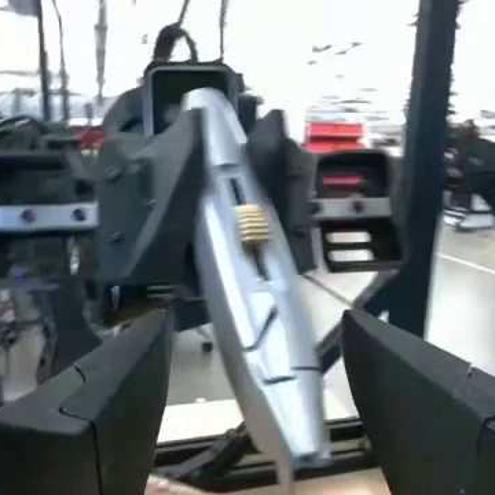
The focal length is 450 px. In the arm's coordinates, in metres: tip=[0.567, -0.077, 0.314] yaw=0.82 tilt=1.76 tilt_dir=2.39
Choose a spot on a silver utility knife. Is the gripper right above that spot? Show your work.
Silver utility knife: at (248, 316)
Spot straight below the gripper: (257, 407)
Offset right in the image ~ -0.001 m
Offset up in the image ~ 0.014 m
Image right, in the arm's axes = (cos(yaw), sin(yaw)) = (cos(0.82), sin(0.82)) = (0.682, 0.731)
Image up, in the arm's axes = (-sin(yaw), cos(yaw)) = (-0.731, 0.682)
Move = offset right * image right + offset up * image up = -0.001 * (0.682, 0.731) + 0.014 * (-0.731, 0.682) = (-0.011, 0.009) m
New position = tip + move = (0.567, -0.077) + (-0.011, 0.009) = (0.556, -0.068) m
Distance to move = sqrt((-0.011)**2 + 0.009**2) = 0.014 m
Lined up (within 0.02 m)? 0.014 < 0.02, so yes
